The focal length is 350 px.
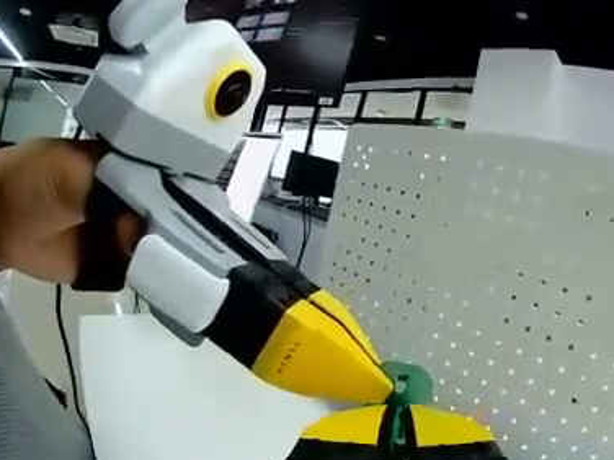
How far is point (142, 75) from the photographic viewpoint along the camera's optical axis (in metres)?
0.106

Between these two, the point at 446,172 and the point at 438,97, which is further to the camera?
the point at 438,97

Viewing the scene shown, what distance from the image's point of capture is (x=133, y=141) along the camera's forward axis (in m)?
0.113

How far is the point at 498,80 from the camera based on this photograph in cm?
244.4

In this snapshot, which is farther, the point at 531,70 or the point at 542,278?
the point at 531,70

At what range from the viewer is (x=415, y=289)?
402mm

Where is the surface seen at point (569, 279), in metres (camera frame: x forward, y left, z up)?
(0.250, -0.238, -0.046)

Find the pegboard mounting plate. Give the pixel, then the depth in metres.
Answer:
(585, 317), 0.232 metres

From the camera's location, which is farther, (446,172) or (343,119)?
(343,119)

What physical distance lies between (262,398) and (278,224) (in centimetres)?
227.4

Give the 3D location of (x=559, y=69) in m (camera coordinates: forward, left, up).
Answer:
(2.091, -2.002, 1.412)

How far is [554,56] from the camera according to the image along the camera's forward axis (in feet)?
6.851

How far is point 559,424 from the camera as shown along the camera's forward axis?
23.5 centimetres

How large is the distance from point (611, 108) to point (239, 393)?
117.90 inches

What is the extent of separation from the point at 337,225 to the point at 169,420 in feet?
1.203

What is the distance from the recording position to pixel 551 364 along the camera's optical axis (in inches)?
10.02

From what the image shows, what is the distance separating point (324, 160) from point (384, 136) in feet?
8.475

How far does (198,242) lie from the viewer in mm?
106
